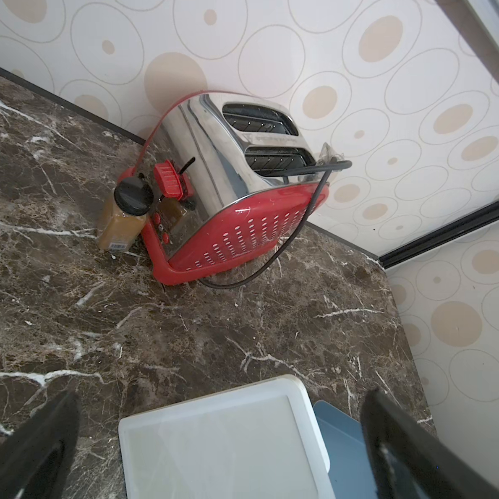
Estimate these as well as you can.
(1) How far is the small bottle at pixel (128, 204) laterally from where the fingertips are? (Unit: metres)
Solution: Lining my fingers up with the small bottle at pixel (128, 204) takes a sideways move of 0.101 metres to the left.
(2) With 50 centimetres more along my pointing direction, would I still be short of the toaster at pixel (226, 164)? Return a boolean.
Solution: False
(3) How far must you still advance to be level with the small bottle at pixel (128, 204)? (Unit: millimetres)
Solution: The along-axis distance from the fingertips to the small bottle at pixel (128, 204) works out to 239 millimetres.
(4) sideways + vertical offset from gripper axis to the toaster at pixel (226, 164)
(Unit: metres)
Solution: The alignment correction needed for the toaster at pixel (226, 164) in the gripper's own frame is 0.009 metres to the right and 0.024 metres up.
